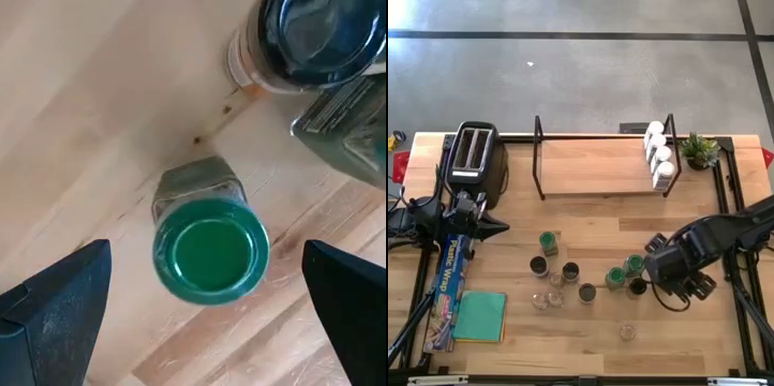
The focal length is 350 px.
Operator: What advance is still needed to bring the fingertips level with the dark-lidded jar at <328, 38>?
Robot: 31 mm
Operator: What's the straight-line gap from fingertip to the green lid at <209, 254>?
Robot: 24 mm
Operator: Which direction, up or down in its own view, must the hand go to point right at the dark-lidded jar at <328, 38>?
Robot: up
